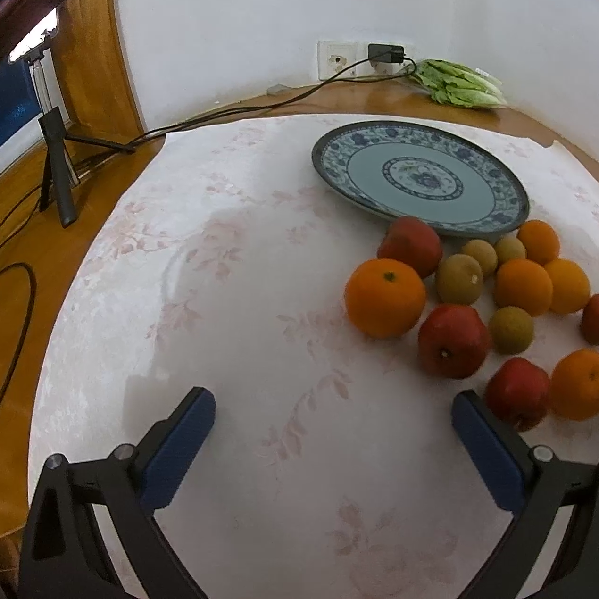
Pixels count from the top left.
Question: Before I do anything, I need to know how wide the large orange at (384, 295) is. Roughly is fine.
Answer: 3 cm

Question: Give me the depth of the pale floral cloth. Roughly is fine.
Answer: 10 cm

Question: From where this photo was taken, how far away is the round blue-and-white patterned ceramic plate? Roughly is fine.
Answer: 21 cm

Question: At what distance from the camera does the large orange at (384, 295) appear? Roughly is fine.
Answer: 11 cm

